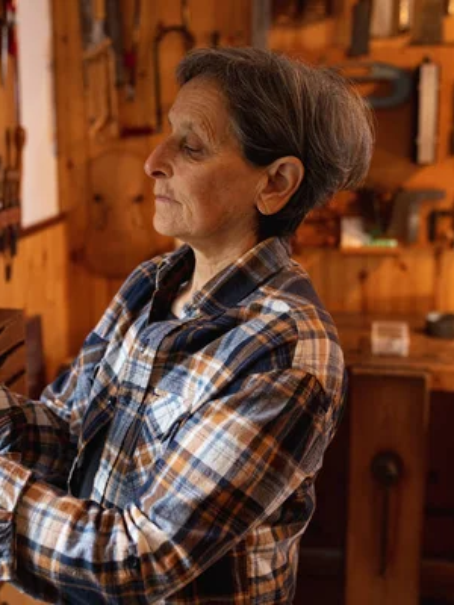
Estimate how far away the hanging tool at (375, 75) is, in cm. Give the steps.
Edges: (339, 74), (412, 71)
True size parallel to the image plane ≈ 27.1 cm
Apparent size = √((412 - 339)² + (74 - 71)²) = 73 px
Focal length ≈ 860 px
Distance from the camera = focal length × true size / apparent size = 860 × 27.1 / 73 = 319.3 cm
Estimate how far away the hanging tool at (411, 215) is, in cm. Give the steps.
Edges: (434, 188), (400, 241)
True size parallel to the image plane ≈ 23.9 cm
Apparent size = √((434 - 400)² + (241 - 188)²) = 63 px
Distance from the camera = focal length × true size / apparent size = 860 × 23.9 / 63 = 326.3 cm
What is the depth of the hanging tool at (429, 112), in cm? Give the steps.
Edges: (429, 60), (425, 164)
True size parallel to the image plane ≈ 38.5 cm
Apparent size = √((429 - 425)² + (164 - 60)²) = 104 px
Distance from the camera = focal length × true size / apparent size = 860 × 38.5 / 104 = 318.4 cm
